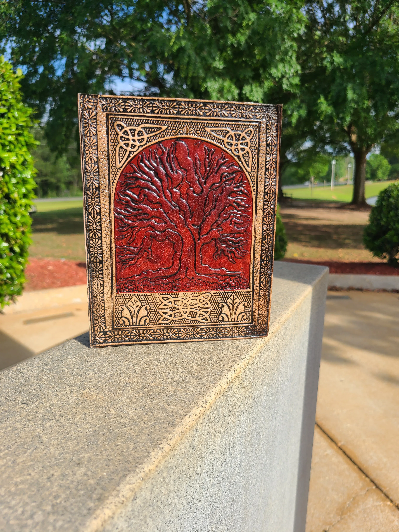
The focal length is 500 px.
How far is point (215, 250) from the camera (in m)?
0.47
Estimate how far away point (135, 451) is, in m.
0.39
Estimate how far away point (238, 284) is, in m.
0.48
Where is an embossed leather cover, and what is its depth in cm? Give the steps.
Position in the image: (178, 217)
Endpoints: (178, 100), (178, 341)
Apparent size = 341 - 100 = 241 px
Actual size ≈ 22.5 cm
Depth = focal length × actual size / apparent size = 500 × 22.5 / 241 = 46.7 cm
